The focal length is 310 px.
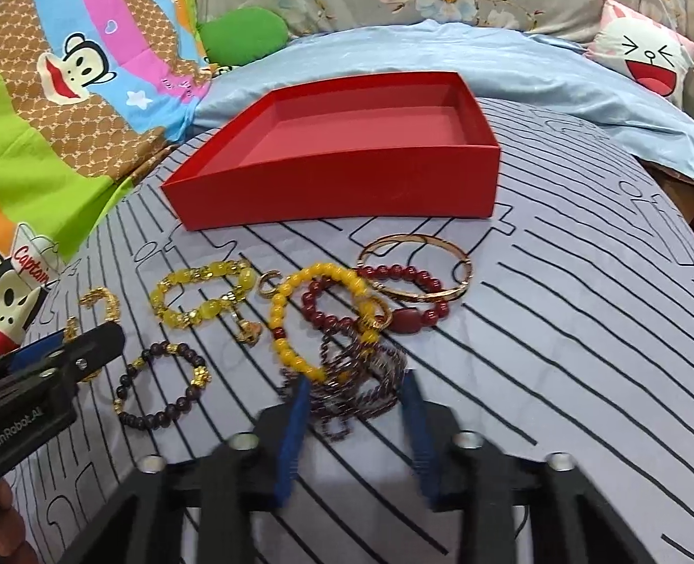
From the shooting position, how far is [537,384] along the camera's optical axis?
4.53 inches

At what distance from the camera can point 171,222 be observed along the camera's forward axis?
273 millimetres

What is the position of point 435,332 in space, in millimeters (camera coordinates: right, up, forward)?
(42, -23, 144)

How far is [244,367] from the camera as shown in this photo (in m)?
0.15

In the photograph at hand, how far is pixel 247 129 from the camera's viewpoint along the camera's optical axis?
12.70 inches

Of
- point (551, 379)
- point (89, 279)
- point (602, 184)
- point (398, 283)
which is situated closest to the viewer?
point (551, 379)

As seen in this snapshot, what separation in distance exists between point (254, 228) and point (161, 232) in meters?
0.12

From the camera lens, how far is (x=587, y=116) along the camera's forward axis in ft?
1.19

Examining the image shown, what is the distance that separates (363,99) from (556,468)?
0.41 m

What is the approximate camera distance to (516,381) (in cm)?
11.9

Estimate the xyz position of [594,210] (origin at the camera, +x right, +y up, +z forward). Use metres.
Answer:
(0.182, 0.057, 0.177)

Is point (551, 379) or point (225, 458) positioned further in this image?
point (551, 379)

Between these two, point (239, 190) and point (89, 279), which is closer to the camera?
point (239, 190)

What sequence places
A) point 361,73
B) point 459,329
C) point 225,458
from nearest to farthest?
1. point 225,458
2. point 459,329
3. point 361,73

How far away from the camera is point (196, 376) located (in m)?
0.15

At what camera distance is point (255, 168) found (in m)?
0.19

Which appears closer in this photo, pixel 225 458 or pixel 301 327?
pixel 225 458

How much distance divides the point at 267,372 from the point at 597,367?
16.2cm

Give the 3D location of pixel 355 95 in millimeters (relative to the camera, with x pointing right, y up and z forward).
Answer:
(9, 237, 351)

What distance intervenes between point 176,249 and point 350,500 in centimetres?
22.8

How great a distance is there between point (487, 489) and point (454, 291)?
0.11 meters

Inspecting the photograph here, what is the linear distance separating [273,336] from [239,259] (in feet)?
0.24

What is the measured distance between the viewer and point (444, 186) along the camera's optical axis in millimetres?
175
